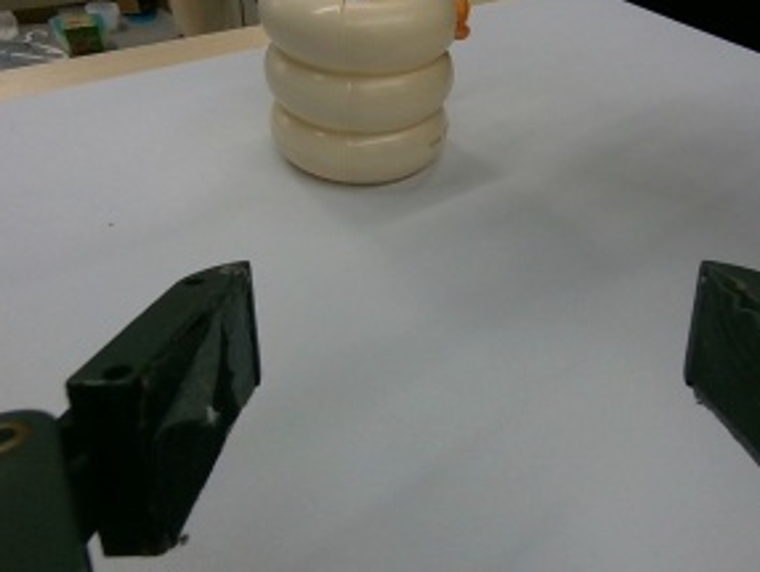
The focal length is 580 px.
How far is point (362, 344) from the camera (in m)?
0.240
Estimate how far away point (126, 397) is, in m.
0.063
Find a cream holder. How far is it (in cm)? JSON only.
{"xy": [360, 73], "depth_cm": 27.6}
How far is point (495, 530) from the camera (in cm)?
18.7
